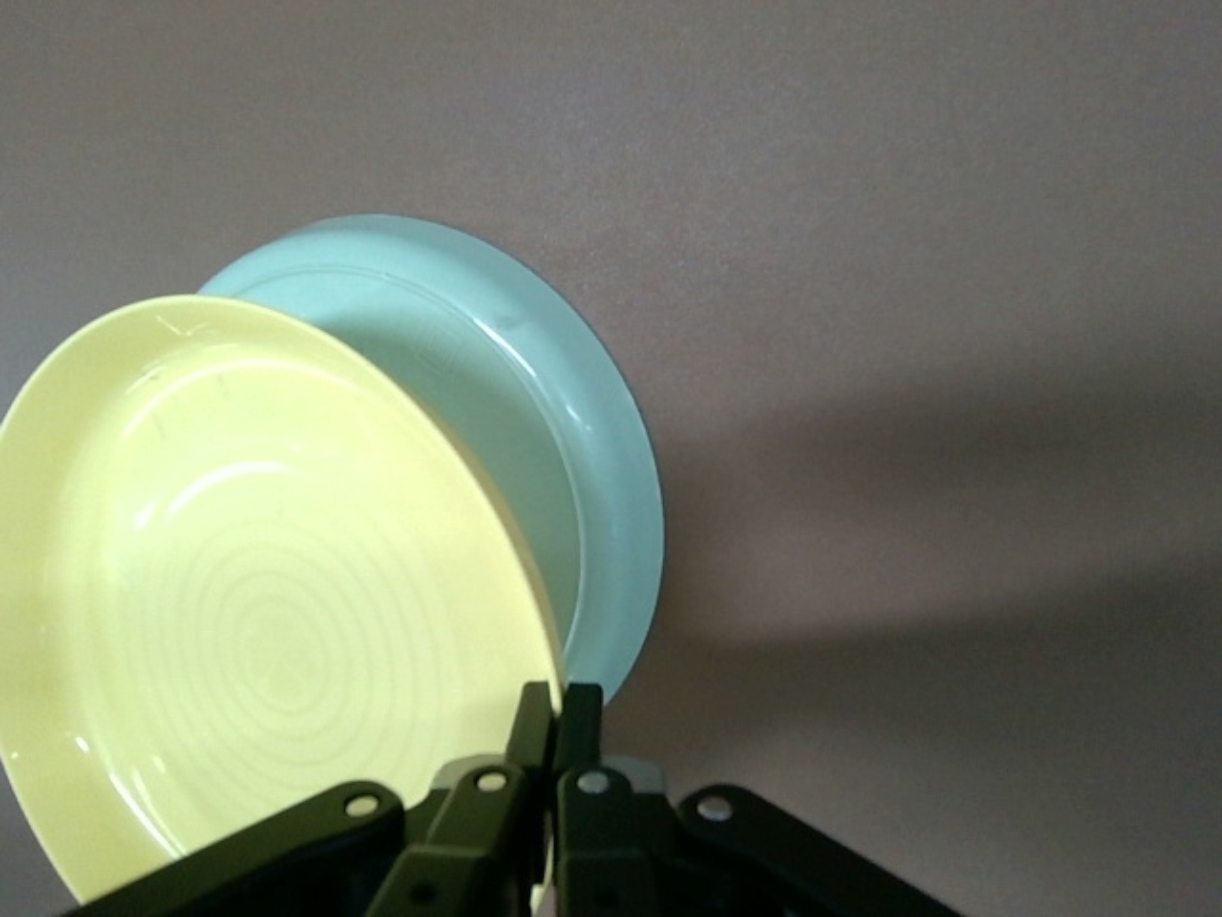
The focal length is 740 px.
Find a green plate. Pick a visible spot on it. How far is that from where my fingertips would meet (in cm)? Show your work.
Where the fingertips would meet: pixel (567, 730), depth ≈ 16.4 cm
Green plate: pixel (556, 440), depth ≈ 20.4 cm
Forward = object depth - fingertip depth = 20.4 - 16.4 = 4.0 cm
Right of the fingertips ≈ -0.5 cm
Down from the fingertips ≈ -6.6 cm
Distance = √(forward² + right² + down²) = √(4.0² + (-0.5)² + (-6.6)²) = 7.7 cm
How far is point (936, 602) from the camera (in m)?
0.189
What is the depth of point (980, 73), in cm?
16.7
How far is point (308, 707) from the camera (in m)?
0.200
